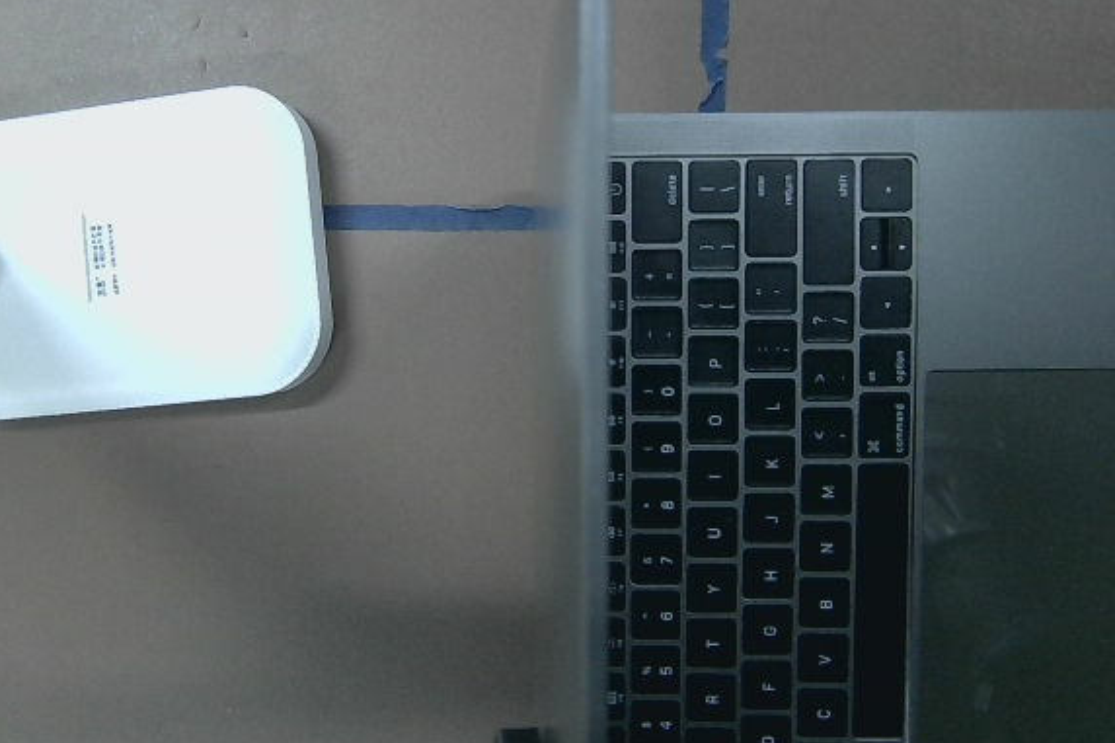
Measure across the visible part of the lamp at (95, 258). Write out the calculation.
Physical span ≈ 12.1 cm
Endpoints: (82, 110), (109, 410)
Apparent span = √((109 − 82)² + (410 − 110)²) = 301 px
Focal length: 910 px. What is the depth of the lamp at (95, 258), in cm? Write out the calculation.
Depth = focal length × physical span ÷ apparent span = 910 × 12.1 ÷ 301 = 36.6 cm
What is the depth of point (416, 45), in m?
0.356
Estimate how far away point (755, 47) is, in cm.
33.2
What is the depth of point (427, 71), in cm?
35.5
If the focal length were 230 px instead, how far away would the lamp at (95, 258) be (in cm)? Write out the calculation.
Depth = focal length × physical span ÷ apparent span = 230 × 12.1 ÷ 301 = 9.2 cm
